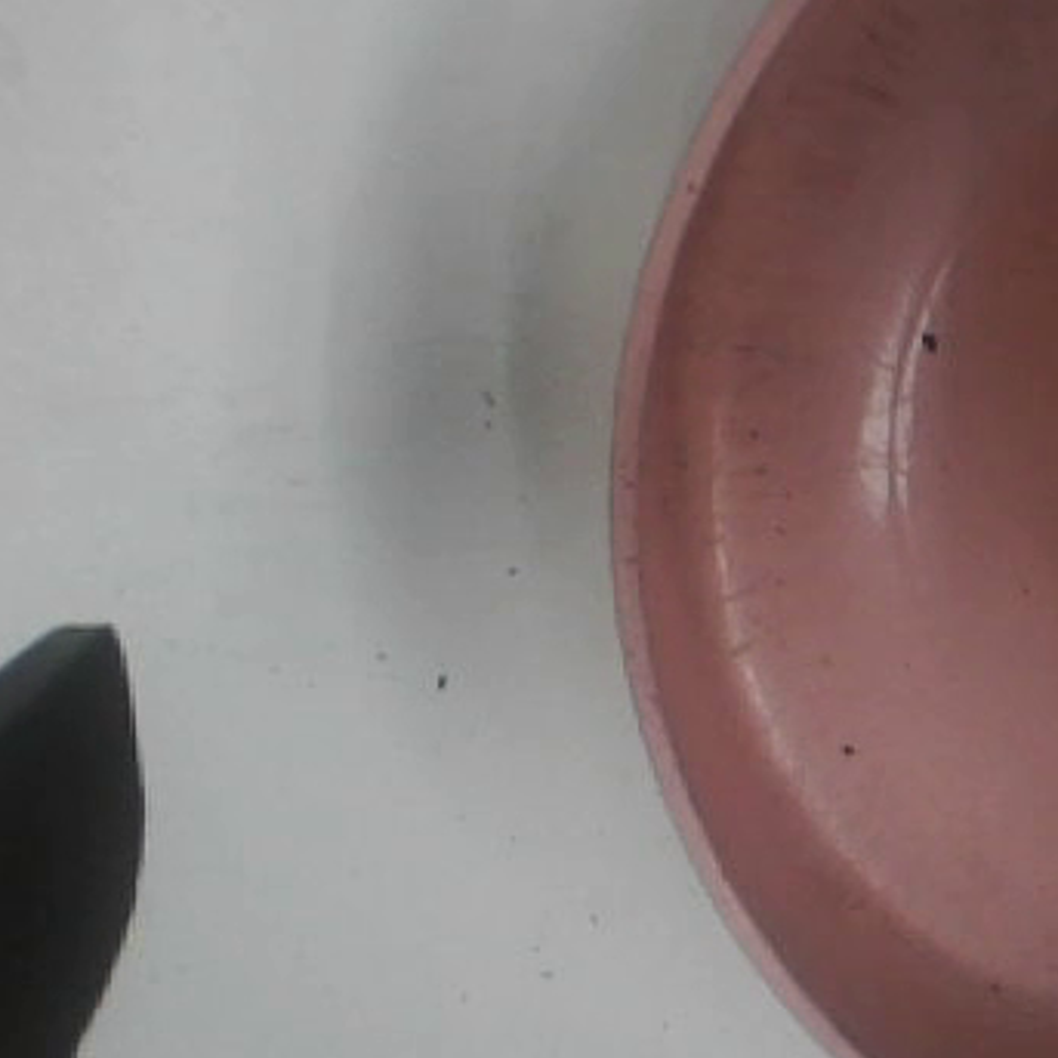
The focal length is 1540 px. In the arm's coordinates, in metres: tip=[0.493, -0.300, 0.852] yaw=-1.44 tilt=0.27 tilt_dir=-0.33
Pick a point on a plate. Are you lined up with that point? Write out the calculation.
Plate: at (929, 556)
Spot straight below the gripper: (499, 470)
Offset right in the picture ≈ 0.057 m
Offset up in the picture ≈ -0.013 m
Picture right, in the arm's axes = (cos(yaw), sin(yaw)) = (cos(-1.44), sin(-1.44)) = (0.130, -0.991)
Picture up, in the arm's axes = (-sin(yaw), cos(yaw)) = (0.991, 0.130)
Move = offset right × picture right + offset up × picture up = 0.057 × (0.130, -0.991) + (-0.013) × (0.991, 0.130) = (-0.005, -0.058) m
Goal = tip + move = (0.493, -0.300) + (-0.005, -0.058) = (0.488, -0.358) m
Distance to move = √((-0.005)² + (-0.058)²) = 0.058 m
Lined up (within 0.02 m)? 0.058 ≥ 0.02, so no
